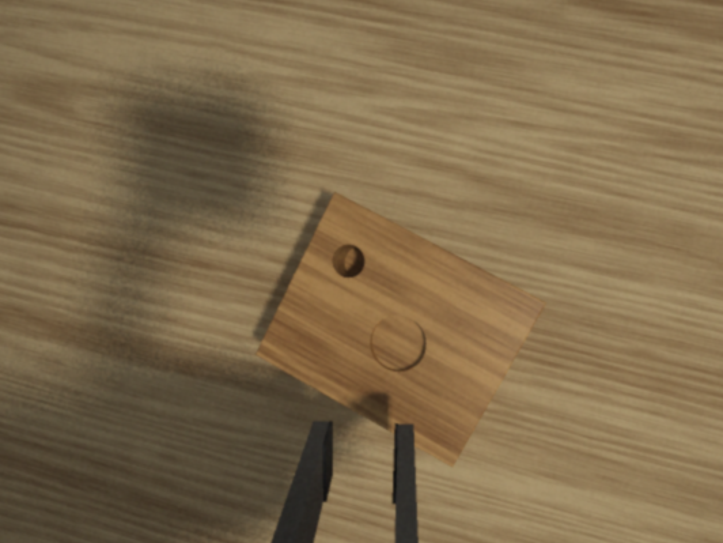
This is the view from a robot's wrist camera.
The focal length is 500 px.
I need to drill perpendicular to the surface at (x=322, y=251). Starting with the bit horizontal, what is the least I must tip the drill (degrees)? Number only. 90
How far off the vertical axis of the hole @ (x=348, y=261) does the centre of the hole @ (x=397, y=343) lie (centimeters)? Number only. 3.6
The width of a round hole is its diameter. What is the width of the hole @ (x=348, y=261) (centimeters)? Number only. 1.2
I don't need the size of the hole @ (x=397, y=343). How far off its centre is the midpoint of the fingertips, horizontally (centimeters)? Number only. 3.1
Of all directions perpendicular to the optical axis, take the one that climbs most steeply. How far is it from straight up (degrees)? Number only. 77
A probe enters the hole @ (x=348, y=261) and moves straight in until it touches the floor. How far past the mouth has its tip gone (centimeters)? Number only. 1.8
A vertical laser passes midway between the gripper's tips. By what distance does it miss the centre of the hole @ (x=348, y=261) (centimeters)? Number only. 6.2
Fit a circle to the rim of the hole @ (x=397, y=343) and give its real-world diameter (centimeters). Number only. 2.1
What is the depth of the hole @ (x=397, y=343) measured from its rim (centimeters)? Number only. 0.4
